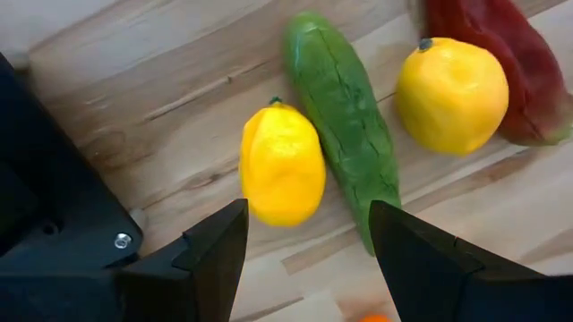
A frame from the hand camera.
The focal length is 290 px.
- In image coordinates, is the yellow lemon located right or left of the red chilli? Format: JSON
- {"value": "left"}
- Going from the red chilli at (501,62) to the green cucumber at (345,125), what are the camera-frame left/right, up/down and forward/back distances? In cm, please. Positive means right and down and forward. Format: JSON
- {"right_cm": -8.3, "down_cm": 3.4, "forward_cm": -0.2}
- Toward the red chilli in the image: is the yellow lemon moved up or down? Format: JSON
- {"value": "up"}
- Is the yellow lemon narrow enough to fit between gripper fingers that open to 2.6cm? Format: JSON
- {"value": false}
